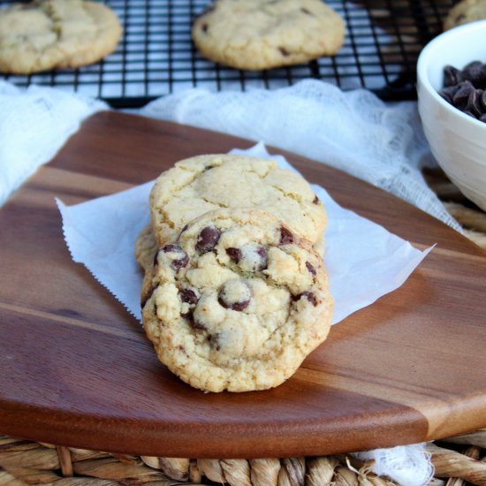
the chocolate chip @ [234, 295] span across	1.2 cm.
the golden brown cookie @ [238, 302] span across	7.0 cm.
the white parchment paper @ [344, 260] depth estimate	46.6 cm.
